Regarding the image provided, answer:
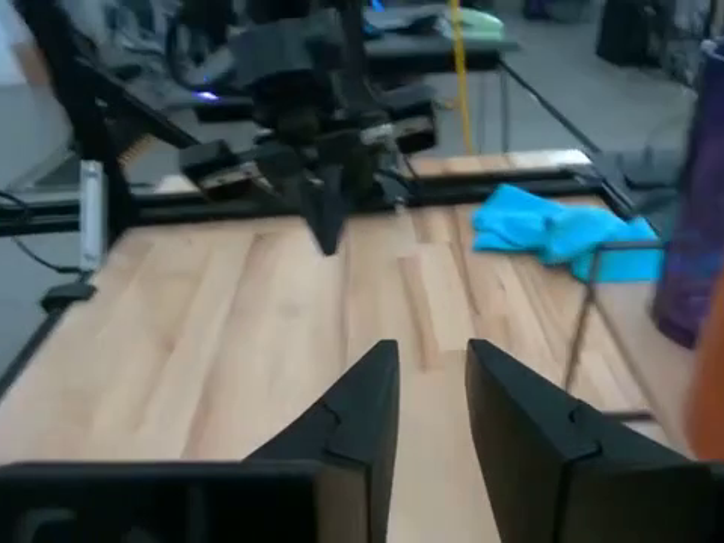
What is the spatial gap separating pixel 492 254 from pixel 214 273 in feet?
1.176

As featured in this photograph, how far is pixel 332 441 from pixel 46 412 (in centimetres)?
50.8

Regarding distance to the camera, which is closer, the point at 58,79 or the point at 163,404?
the point at 163,404

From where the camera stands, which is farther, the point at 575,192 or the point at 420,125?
the point at 575,192

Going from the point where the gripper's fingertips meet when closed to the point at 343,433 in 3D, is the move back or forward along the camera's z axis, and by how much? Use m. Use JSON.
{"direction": "back", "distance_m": 0.043}

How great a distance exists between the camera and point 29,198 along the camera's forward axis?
0.800 metres

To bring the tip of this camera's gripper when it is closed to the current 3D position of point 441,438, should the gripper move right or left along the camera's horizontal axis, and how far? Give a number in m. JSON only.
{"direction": "right", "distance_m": 0.049}

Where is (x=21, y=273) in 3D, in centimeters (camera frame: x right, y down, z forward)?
(-47.2, 0.3, 70.9)

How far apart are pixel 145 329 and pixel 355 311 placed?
23.2 centimetres

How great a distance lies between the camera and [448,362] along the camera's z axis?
1.568 ft

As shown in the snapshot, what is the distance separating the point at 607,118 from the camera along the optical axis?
115.84 inches

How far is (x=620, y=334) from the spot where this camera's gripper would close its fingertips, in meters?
0.233

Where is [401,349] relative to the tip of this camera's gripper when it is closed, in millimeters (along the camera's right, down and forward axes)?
(23, 60, 390)

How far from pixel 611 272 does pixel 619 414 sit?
196 mm

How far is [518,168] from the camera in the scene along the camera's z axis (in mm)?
796

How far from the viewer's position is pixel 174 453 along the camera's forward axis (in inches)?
16.47

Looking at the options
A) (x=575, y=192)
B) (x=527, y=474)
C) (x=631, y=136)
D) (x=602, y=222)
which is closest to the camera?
(x=527, y=474)

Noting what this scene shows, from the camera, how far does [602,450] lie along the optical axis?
0.194 ft

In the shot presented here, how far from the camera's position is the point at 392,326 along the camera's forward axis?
527mm

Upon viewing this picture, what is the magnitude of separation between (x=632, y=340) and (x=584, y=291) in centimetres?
28.0

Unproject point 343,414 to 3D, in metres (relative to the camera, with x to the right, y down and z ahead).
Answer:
(-0.003, 0.020, 0.070)

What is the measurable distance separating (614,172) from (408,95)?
57.4cm

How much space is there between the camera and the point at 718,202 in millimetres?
238

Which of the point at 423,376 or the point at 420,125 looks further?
the point at 423,376

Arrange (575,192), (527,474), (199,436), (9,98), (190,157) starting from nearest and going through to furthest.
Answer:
1. (527,474)
2. (190,157)
3. (199,436)
4. (575,192)
5. (9,98)

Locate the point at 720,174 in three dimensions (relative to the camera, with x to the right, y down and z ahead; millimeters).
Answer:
(181, -49, 234)

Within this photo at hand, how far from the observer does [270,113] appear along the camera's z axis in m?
0.330
